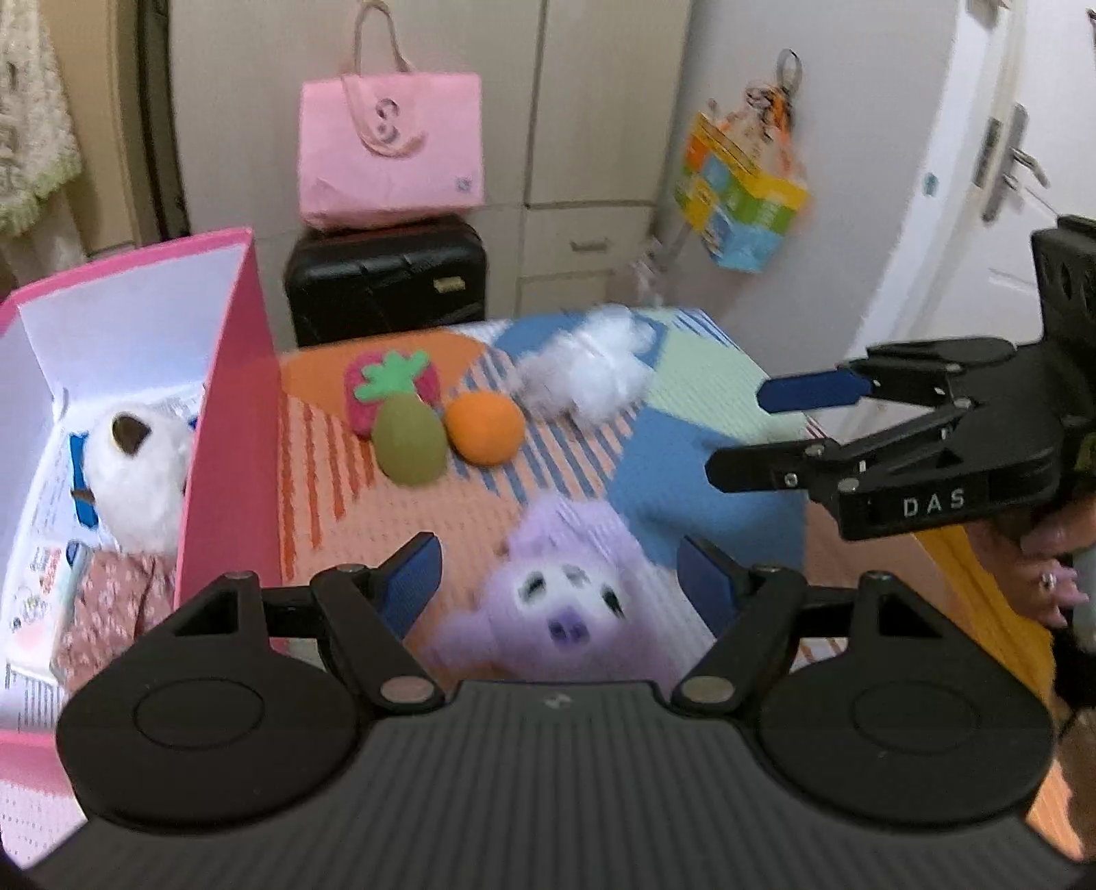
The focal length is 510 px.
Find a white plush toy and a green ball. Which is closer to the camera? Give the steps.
White plush toy: pixel (138, 446), depth ≈ 16.5 cm
Green ball: pixel (409, 434), depth ≈ 25.6 cm
Comparison: 16.5 < 25.6
Closer: white plush toy
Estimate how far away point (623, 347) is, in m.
0.318
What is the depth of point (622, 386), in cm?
31.1
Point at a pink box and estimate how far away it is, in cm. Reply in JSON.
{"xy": [177, 313], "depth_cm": 26.3}
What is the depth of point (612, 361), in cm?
31.1
